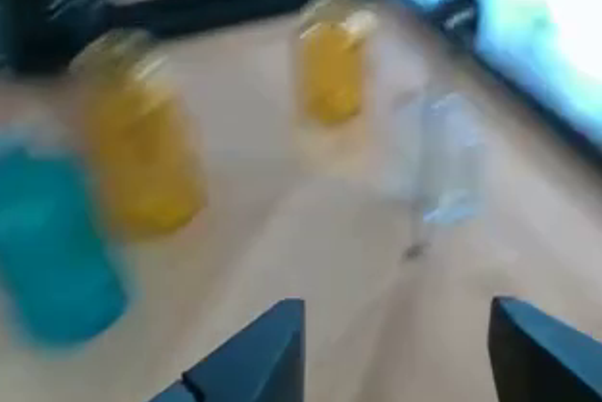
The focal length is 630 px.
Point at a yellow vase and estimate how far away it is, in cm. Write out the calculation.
Location: (141, 150)
Endpoints: (85, 147), (187, 119)
Size in the image = √((187 − 85)² + (147 − 119)²) = 106 px
Real size ≈ 5.8 cm
Distance = focal length × real size / size in the image = 630 × 5.8 / 106 = 34.5 cm
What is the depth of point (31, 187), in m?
0.276
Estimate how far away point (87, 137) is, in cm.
33.9
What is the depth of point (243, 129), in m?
0.544
